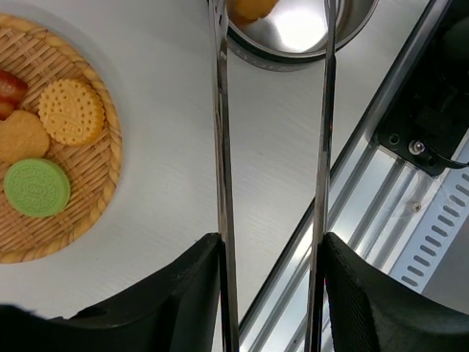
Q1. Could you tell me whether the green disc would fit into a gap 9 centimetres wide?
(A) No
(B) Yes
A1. B

